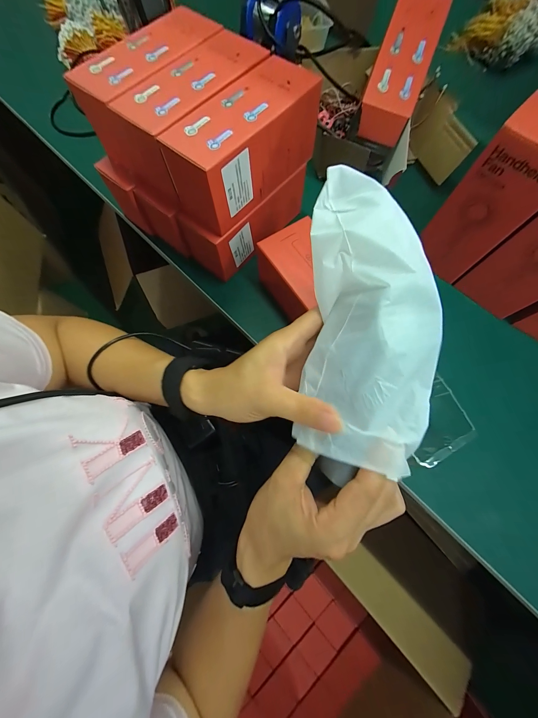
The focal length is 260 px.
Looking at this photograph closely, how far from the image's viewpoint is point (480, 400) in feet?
1.696

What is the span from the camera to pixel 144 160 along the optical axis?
311 millimetres

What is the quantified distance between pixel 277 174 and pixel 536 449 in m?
0.600

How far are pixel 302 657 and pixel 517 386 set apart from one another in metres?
0.847

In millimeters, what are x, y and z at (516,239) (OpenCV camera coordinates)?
(287, -138, 303)

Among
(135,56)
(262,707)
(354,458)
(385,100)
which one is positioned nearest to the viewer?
(354,458)

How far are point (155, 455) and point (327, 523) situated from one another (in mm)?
158

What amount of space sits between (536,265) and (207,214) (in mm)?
401

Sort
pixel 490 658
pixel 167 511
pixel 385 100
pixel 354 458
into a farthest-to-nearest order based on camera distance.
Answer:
pixel 490 658 → pixel 385 100 → pixel 167 511 → pixel 354 458

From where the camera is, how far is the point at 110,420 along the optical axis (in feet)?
0.710

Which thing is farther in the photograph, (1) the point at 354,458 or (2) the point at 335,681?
(2) the point at 335,681

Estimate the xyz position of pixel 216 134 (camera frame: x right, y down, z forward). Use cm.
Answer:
(-5.3, -22.7, 26.5)

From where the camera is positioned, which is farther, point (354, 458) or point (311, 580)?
point (311, 580)

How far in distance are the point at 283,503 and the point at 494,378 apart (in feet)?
1.790

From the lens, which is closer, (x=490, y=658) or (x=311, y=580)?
(x=490, y=658)

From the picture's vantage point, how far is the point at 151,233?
42.3 centimetres

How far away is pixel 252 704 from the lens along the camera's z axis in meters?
0.656

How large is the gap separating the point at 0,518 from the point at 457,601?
87.8 cm

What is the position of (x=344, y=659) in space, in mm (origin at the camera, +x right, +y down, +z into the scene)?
(196, 778, 678)

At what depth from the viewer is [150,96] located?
285mm

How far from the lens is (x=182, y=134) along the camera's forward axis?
26.8cm

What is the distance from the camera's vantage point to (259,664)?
0.689m

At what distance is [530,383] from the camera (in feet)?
1.581
